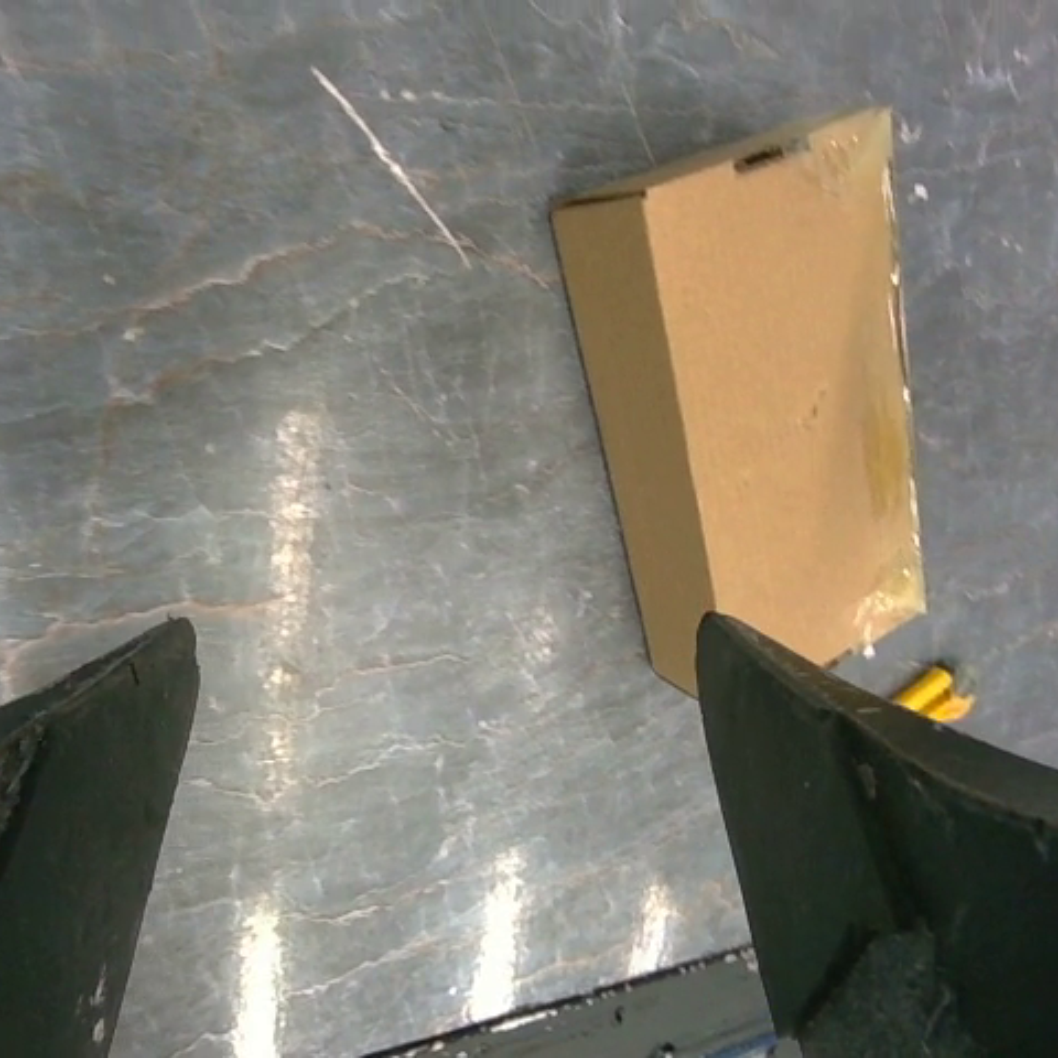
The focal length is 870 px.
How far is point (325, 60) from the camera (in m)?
0.233
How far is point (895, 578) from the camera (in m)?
0.314
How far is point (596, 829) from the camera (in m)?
0.351
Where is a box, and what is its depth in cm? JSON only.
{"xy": [730, 274], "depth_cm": 24.7}
